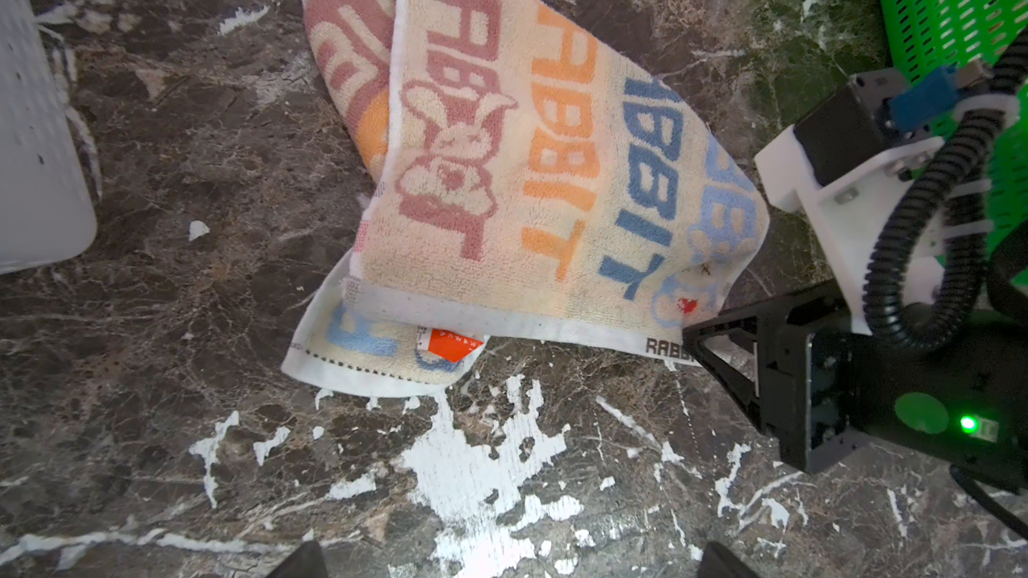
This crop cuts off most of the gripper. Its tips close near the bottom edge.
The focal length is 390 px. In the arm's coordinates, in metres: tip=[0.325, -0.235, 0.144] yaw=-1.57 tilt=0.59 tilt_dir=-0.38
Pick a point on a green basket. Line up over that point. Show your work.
Green basket: pixel (942, 32)
Spot straight below the gripper: (447, 457)
Offset right in the picture ≈ 0.345 m
Offset up in the picture ≈ 0.275 m
Picture right, in the arm's axes = (cos(yaw), sin(yaw)) = (cos(-1.57), sin(-1.57)) = (0.001, -1.000)
Picture up, in the arm's axes = (-sin(yaw), cos(yaw)) = (1.000, 0.001)
Move = offset right × picture right + offset up × picture up = 0.345 × (0.001, -1.000) + 0.275 × (1.000, 0.001) = (0.275, -0.345) m
Goal = tip + move = (0.325, -0.235) + (0.275, -0.345) = (0.600, -0.580) m
Distance to move = √(0.275² + (-0.345)²) = 0.441 m
Lined up before moving (within 0.02 m)? 0.441 ≥ 0.02, so no
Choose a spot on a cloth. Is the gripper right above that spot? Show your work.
Cloth: pixel (566, 216)
Spot straight below the gripper: (447, 457)
Offset right in the picture ≈ 0.058 m
Offset up in the picture ≈ 0.125 m
Picture right, in the arm's axes = (cos(yaw), sin(yaw)) = (cos(-1.57), sin(-1.57)) = (0.001, -1.000)
Picture up, in the arm's axes = (-sin(yaw), cos(yaw)) = (1.000, 0.001)
Move = offset right × picture right + offset up × picture up = 0.058 × (0.001, -1.000) + 0.125 × (1.000, 0.001) = (0.125, -0.058) m
Goal = tip + move = (0.325, -0.235) + (0.125, -0.058) = (0.450, -0.293) m
Distance to move = √(0.125² + (-0.058)²) = 0.138 m
Lined up (within 0.02 m)? 0.138 ≥ 0.02, so no
